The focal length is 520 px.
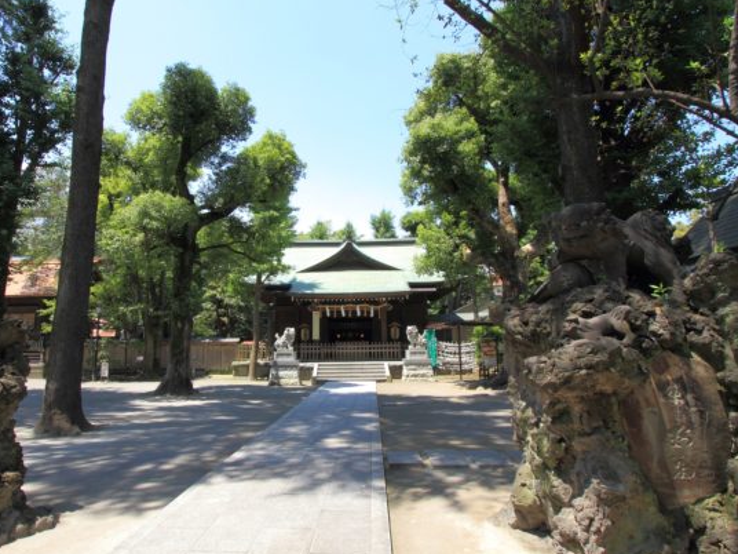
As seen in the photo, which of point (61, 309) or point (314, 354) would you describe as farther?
point (314, 354)

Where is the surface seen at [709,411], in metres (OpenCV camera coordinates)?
(2.00, 0.79, 3.28)

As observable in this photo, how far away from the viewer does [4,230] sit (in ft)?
38.9

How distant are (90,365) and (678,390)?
2225cm

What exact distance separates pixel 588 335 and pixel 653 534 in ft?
3.82

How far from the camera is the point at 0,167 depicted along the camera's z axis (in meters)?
11.6

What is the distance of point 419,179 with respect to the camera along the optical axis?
47.9 feet

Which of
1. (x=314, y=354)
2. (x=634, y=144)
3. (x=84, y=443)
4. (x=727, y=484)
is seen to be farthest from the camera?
(x=314, y=354)

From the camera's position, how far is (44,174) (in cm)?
1443

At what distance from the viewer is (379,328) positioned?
78.9 feet

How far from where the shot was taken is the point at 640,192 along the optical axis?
9.14 meters

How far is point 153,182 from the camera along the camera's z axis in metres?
15.1

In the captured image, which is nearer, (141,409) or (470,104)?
(141,409)

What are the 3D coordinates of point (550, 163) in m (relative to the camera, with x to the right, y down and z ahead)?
(3.36, -2.14, 10.05)

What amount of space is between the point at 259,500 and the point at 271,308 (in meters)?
19.3

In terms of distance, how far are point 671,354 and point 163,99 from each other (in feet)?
45.4

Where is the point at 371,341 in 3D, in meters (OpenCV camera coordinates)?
(0.03, 3.13, 25.92)

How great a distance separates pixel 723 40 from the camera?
790 cm

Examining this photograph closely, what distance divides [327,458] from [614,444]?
3584mm

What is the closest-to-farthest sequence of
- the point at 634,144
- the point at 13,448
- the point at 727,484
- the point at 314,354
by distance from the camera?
the point at 727,484
the point at 13,448
the point at 634,144
the point at 314,354

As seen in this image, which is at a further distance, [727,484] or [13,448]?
[13,448]

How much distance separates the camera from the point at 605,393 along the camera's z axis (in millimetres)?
3269

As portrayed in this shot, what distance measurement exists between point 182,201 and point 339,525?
35.8 ft
